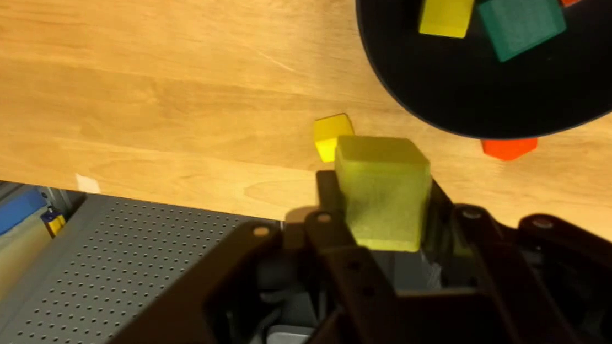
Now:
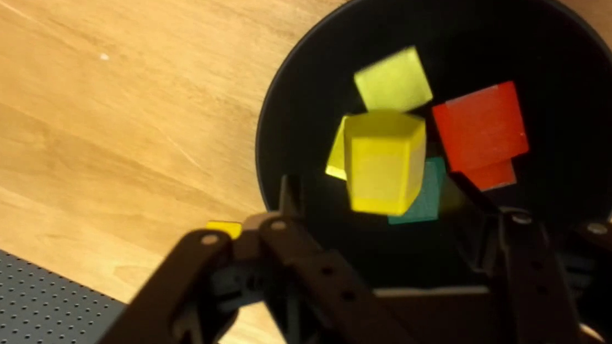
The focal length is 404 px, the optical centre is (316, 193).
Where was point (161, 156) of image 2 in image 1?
[258, 72]
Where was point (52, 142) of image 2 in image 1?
[161, 93]
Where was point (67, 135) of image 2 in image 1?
[172, 82]
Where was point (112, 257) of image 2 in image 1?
[240, 181]
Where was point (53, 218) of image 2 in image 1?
[182, 161]
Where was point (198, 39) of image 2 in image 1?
out of view
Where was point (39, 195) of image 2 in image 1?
[165, 144]
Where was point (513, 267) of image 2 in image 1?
on the gripper
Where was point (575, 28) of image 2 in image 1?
out of view
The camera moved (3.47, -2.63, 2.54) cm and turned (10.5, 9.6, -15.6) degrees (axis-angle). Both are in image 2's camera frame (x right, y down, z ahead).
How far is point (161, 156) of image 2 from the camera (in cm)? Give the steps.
In image 1: (258, 72)
Lens distortion: small
Without the rotation = (258, 72) rotated by (-10.5, -9.6, 15.6) degrees = (216, 126)
Parallax in x = 216 - 161 = 55 px
Pixels from centre = 216 - 316 = -100 px
Depth = (focal length × move right - pixels from centre × move ahead) / parallax = (404 × 3.47 - (-100) × 2.54) / 55 = (1401.88 - (-254)) / 55 = 1655.88 / 55 = 30.1 cm
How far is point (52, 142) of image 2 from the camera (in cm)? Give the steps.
In image 1: (161, 93)
Lens distortion: small
Without the rotation = (161, 93) rotated by (-10.5, -9.6, 15.6) degrees = (111, 115)
Parallax in x = 111 - 52 = 59 px
Pixels from centre = 111 - 316 = -205 px
Depth = (focal length × move right - pixels from centre × move ahead) / parallax = (404 × 3.47 - (-205) × 2.54) / 59 = (1401.88 - (-520.7)) / 59 = 1922.58 / 59 = 32.6 cm
